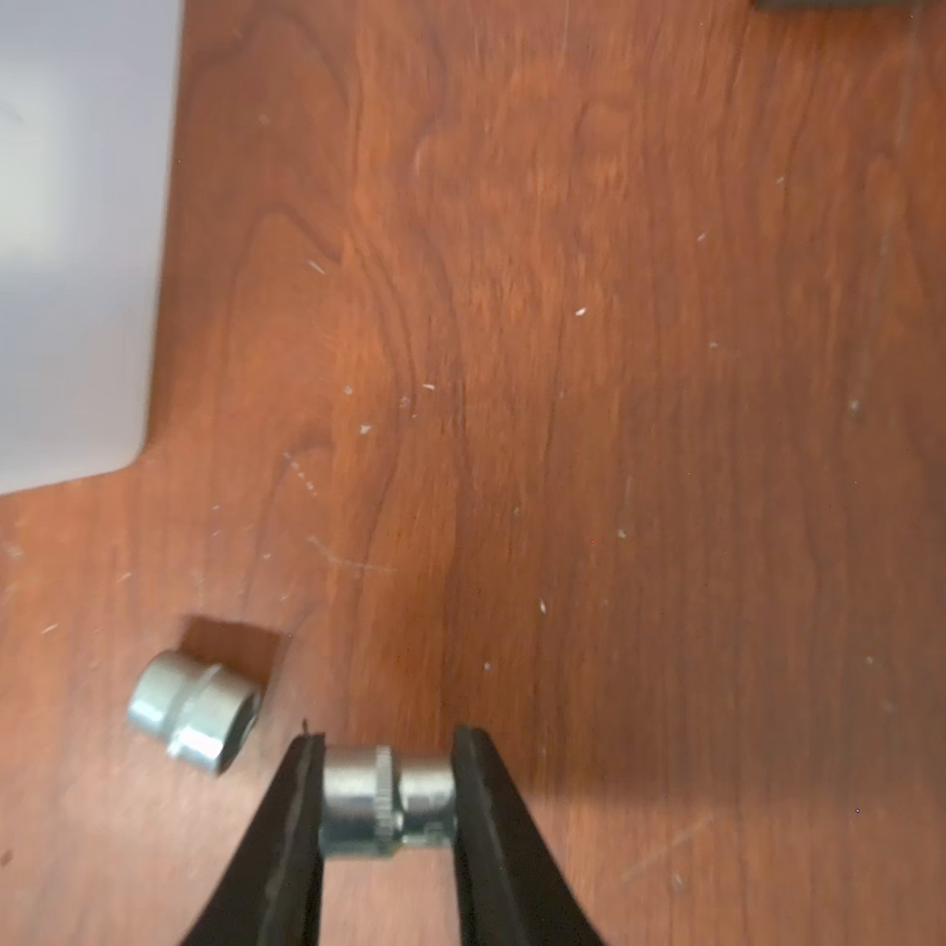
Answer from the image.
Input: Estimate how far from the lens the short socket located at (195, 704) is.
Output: 11cm
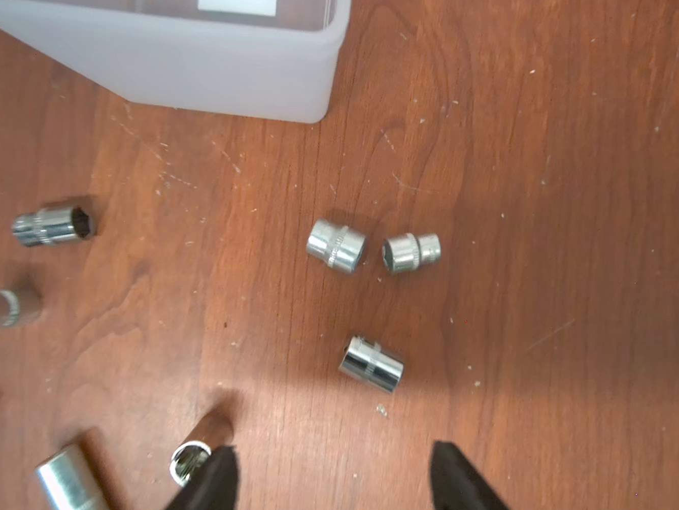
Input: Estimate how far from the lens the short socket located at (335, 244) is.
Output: 14cm
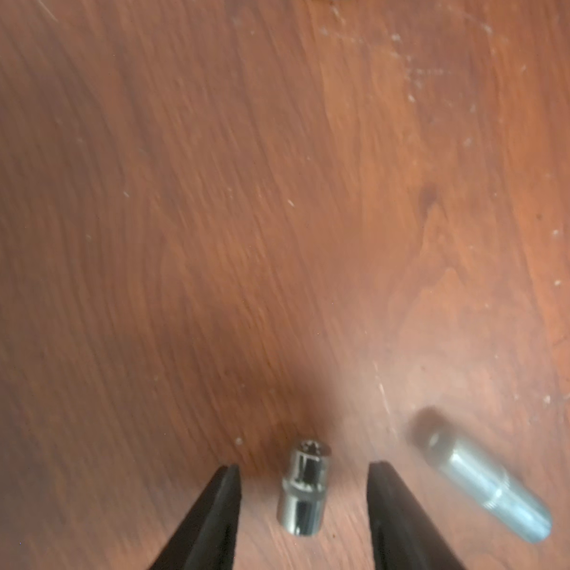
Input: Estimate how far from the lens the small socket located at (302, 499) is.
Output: 11cm
